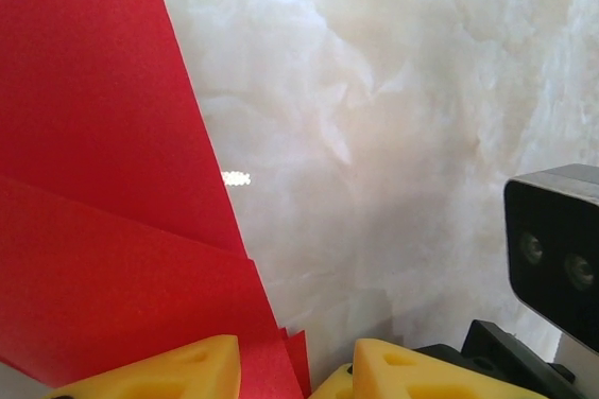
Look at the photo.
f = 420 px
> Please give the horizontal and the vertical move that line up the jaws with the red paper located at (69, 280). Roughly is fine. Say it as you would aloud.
left by four centimetres and up by two centimetres
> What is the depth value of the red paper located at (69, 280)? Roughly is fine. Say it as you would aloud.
eight centimetres
